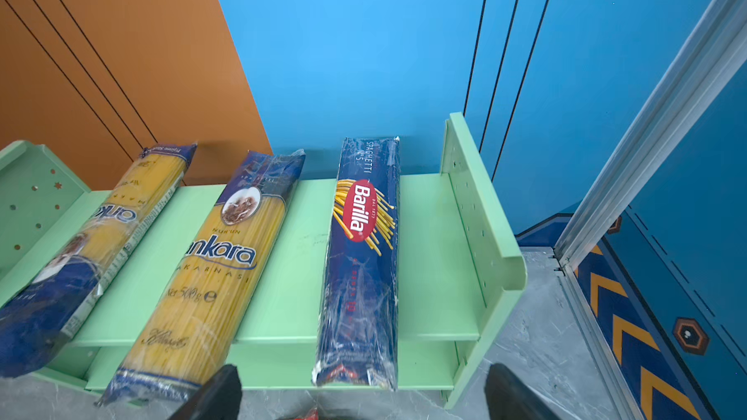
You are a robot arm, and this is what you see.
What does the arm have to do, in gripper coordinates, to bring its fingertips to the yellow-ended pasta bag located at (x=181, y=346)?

left by 0.133 m, down by 0.084 m, forward by 0.083 m

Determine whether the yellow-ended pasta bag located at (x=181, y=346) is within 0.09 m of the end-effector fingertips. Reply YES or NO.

NO

